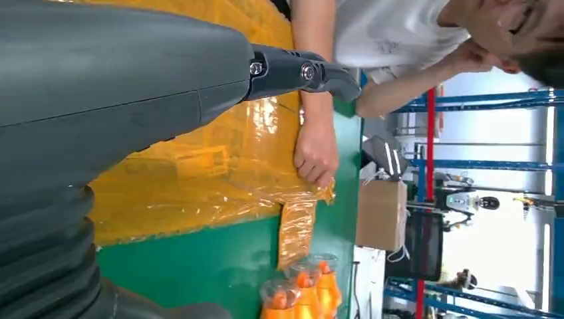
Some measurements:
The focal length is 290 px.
- I need to know if the surface at (109, 178) is closer than 20 inches to the camera.
- yes
- Is the surface at (307, 131) more remote from the camera than the surface at (399, 85)?
- no
- Roughly how far is the surface at (109, 178) from the surface at (306, 39) in the actual scene in inches? Tell me briefly.
- The surface at (109, 178) and the surface at (306, 39) sit about 15 inches from each other.
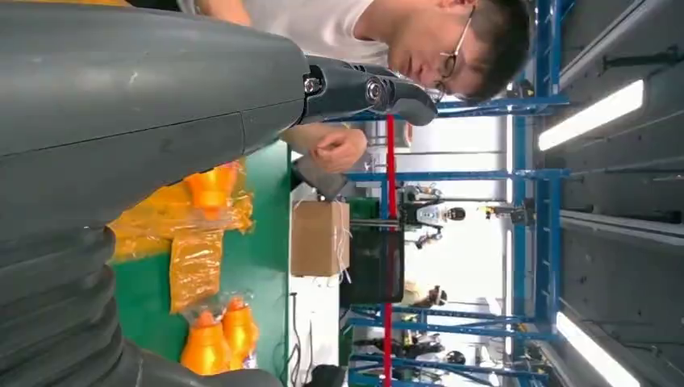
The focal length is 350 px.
- I need to know if the surface at (225, 214) is closer than 10 inches to the camera.
- no
- Roughly how far is the surface at (327, 224) from the surface at (225, 214) in the actual scene in inches? Tell me briefly.
- The surface at (327, 224) and the surface at (225, 214) sit about 13 inches from each other.
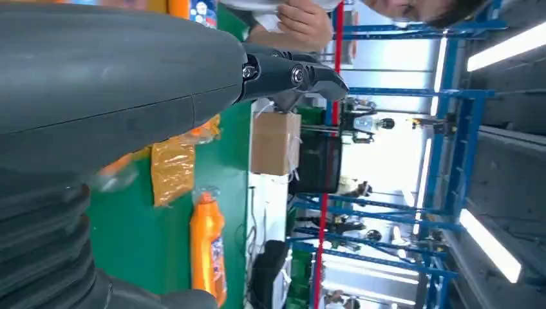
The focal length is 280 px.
- I need to know if the surface at (238, 18) is closer than 12 inches to the camera.
- no
- Roughly how far is the surface at (261, 121) from the surface at (178, 284) in the actual scene in inches? Tell me briefly.
- The surface at (261, 121) and the surface at (178, 284) sit about 20 inches from each other.
